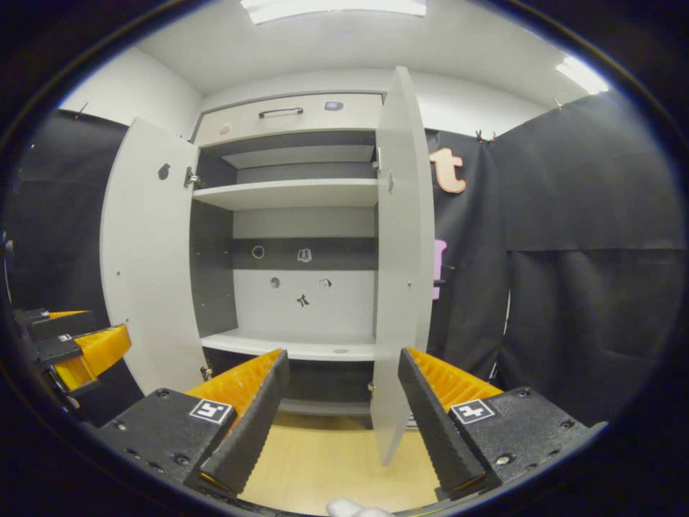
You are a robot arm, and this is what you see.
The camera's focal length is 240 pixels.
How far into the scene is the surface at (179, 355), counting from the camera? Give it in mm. 469
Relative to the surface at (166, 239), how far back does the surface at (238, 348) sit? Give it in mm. 85
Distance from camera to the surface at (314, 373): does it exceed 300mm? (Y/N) Y
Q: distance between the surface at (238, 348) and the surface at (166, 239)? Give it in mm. 385
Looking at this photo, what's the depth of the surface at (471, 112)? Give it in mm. 946
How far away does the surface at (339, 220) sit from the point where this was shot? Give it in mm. 754
